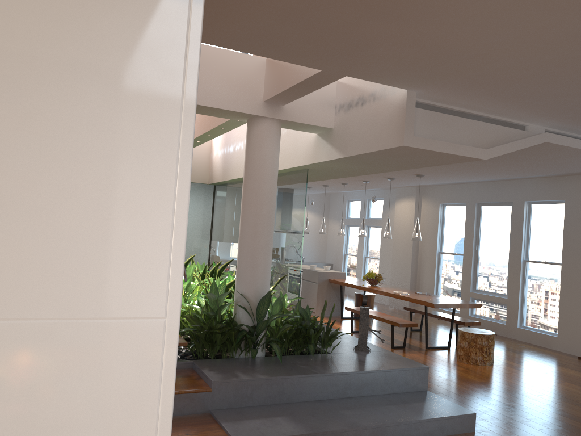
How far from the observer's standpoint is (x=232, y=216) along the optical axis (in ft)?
26.1

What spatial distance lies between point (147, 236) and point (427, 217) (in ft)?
33.2

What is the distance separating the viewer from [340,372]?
4.28 metres

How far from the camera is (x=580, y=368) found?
6.70 m

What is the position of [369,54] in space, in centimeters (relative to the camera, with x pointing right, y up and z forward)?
(50, 105, 323)

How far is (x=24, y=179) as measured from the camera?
38.1 inches

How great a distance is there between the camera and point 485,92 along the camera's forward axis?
3870 mm

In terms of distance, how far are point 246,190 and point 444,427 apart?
2618mm

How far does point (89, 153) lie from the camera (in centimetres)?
102

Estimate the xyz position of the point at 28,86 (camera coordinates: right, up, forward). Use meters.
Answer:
(-0.51, 0.25, 0.97)

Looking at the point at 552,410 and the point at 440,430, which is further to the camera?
the point at 552,410

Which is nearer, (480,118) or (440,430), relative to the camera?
(440,430)

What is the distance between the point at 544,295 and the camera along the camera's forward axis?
811 cm

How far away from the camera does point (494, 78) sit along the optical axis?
3.52m

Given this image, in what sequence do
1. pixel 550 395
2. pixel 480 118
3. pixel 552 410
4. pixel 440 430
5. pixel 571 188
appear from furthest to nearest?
1. pixel 571 188
2. pixel 550 395
3. pixel 552 410
4. pixel 480 118
5. pixel 440 430

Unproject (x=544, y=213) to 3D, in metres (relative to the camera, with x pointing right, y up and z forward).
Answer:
(4.18, 0.08, 8.26)

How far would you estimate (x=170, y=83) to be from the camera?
1087 millimetres

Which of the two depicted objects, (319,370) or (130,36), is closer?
(130,36)

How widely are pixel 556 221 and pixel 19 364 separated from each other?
8.57 meters

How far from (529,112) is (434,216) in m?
6.24

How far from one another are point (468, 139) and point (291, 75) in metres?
1.65

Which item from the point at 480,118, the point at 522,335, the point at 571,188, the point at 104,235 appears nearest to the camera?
the point at 104,235

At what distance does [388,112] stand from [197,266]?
4597 mm
